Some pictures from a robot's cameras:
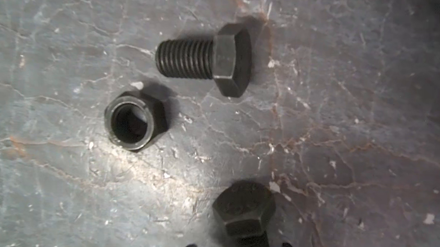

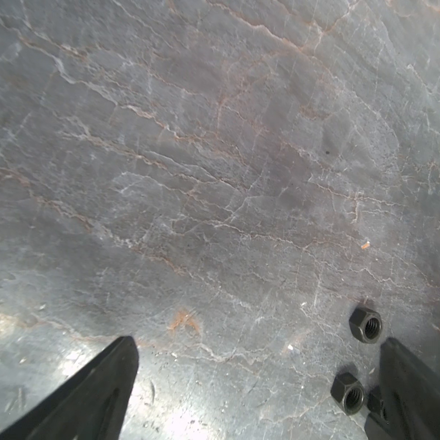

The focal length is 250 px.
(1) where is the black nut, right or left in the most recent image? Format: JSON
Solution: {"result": "right"}
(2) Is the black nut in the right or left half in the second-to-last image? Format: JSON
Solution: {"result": "left"}
